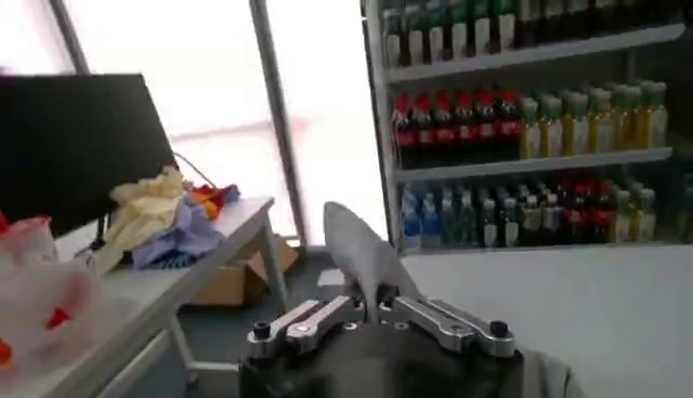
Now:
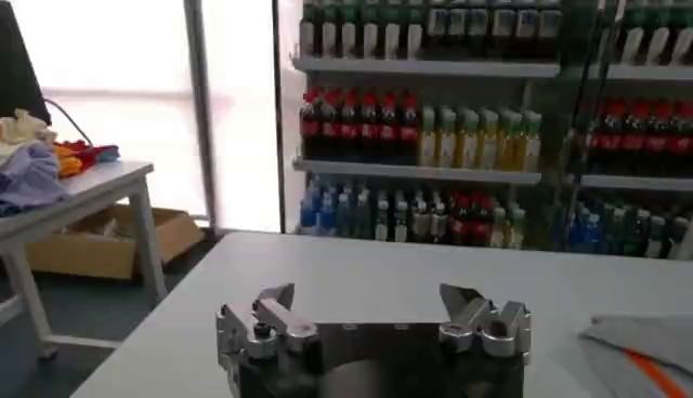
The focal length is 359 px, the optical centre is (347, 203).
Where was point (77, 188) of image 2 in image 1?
[227, 230]
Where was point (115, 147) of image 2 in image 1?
[234, 186]
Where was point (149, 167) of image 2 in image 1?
[271, 201]
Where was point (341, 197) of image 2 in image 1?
[444, 202]
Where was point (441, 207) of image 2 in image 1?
[553, 198]
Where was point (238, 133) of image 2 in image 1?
[319, 152]
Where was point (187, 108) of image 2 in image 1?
[270, 135]
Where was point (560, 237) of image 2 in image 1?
out of view
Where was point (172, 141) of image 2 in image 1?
[258, 169]
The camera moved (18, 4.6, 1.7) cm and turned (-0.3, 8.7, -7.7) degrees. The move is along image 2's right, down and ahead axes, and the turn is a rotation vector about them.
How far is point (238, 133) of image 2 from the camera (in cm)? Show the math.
Same point in image 1: (319, 152)
Lens distortion: small
With the camera's turn undone = (319, 152) rotated by (0.3, -8.7, 7.7) degrees = (271, 142)
Shift in x = 271 - 238 = 33 px
Pixels from centre = 271 - 347 = -76 px
Depth = (focal length * move right - pixels from centre * move ahead) / shift = (359 * 18 - (-76) * 1.7) / 33 = (6462 - (-129.2)) / 33 = 6591.2 / 33 = 199.7 cm
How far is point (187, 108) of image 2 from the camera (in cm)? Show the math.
Same point in image 1: (270, 135)
Lens distortion: small
With the camera's turn undone = (270, 135) rotated by (0.3, -8.7, 7.7) degrees = (221, 116)
Shift in x = 221 - 187 = 34 px
Pixels from centre = 221 - 347 = -126 px
Depth = (focal length * move right - pixels from centre * move ahead) / shift = (359 * 18 - (-126) * 1.7) / 34 = (6462 - (-214.2)) / 34 = 6676.2 / 34 = 196.4 cm
